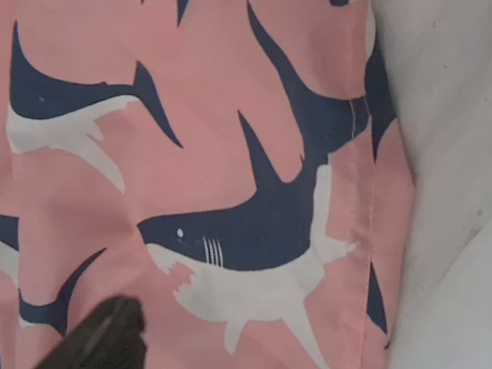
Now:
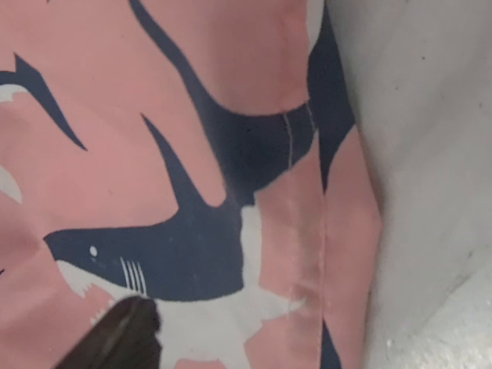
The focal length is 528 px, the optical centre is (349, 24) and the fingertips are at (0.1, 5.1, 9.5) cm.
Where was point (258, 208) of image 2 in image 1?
[331, 167]
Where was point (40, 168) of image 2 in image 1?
[141, 164]
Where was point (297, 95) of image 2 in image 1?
[360, 88]
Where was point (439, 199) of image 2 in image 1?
[457, 170]
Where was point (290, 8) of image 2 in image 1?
[358, 27]
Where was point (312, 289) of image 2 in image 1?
[363, 235]
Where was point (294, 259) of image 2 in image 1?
[353, 209]
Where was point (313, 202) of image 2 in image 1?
[367, 167]
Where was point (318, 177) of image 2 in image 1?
[370, 150]
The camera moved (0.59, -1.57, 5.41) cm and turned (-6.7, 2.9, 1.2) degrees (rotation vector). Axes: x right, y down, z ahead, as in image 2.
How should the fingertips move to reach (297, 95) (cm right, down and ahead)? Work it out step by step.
Match in image 1: (360, 88)
Lens distortion: small
With the camera's turn undone = (360, 88) rotated by (6.7, -2.9, -1.2) degrees = (334, 26)
Shift in y = 26 − 95 = -69 px
Pixels from centre = 26 − 24 = 2 px
Depth = (focal length × move down − pixels from centre × move ahead) / shift = (528 × (-1.57) − 2 × 5.41) / (-69) = (-828.96 − 10.82) / (-69) = -839.78 / (-69) = 12.2 cm
Right of the camera = (x − centre x) × depth / focal length = (297 − 349) × 12.2 / 528 = -1.2 cm
Down from the camera = (y − centre y) × depth / focal length = (95 − 24) × 12.2 / 528 = 1.6 cm
Offset = (right, down, depth) − fingertips = (-1.2, 1.6, 12.2) − (0.1, 5.1, 9.5) = (-1.3, -3.5, 2.7) cm
Is that point where the fingertips would close? no
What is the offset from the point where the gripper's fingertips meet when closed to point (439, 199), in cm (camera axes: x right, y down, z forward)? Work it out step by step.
Match in image 1: (457, 170)
Lens distortion: small
With the camera's turn undone = (457, 170) rotated by (6.7, -2.9, -1.2) degrees = (429, 102)
Shift in y = 102 − 199 = -97 px
Pixels from centre = 102 − 24 = 78 px
Depth = (focal length × move down − pixels from centre × move ahead) / shift = (528 × (-1.57) − 78 × 5.41) / (-97) = (-828.96 − 421.98) / (-97) = -1250.94 / (-97) = 12.9 cm
Right of the camera ≈ 2.2 cm
Down from the camera ≈ 4.0 cm
Offset = (right, down, depth) − fingertips = (2.2, 4.0, 12.9) − (0.1, 5.1, 9.5) = (2.1, -1.1, 3.4) cm
Is that point where the fingertips would close? no
